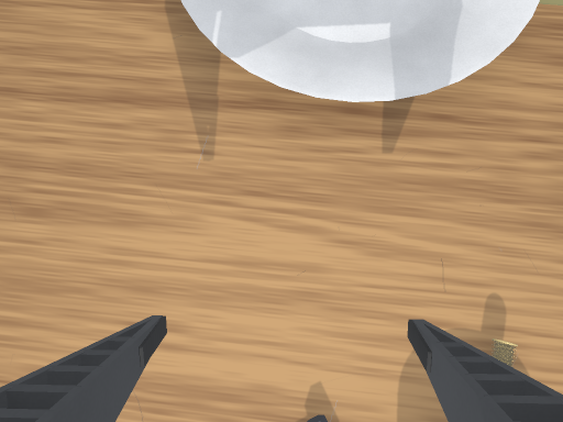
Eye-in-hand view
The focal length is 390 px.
the surface at (169, 399) vertical offset from gripper line, end-effector frame: Down 51mm.
Wrist camera up/down from the gripper axis toward the surface at (6, 240): Up.
the surface at (169, 399) depth along approach from the gripper tips: 30mm.
jaw tip to the surface at (472, 299) distance: 99mm.
left or right from the gripper to the surface at (169, 399): Left.
the surface at (6, 240) left-right offset from the gripper axis: Left 137mm.
